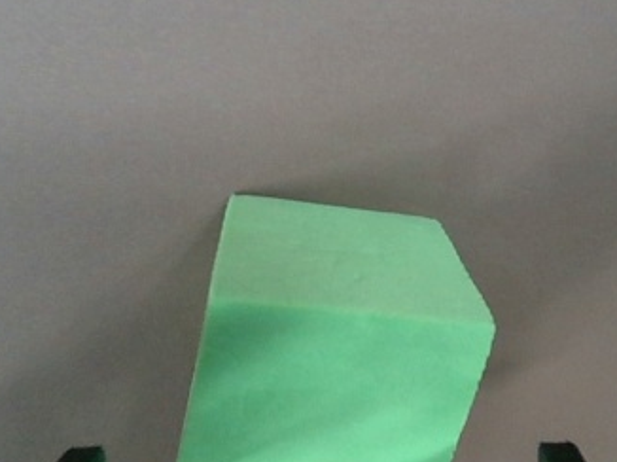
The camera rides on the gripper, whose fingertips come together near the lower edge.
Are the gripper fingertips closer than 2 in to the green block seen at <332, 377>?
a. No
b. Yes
b
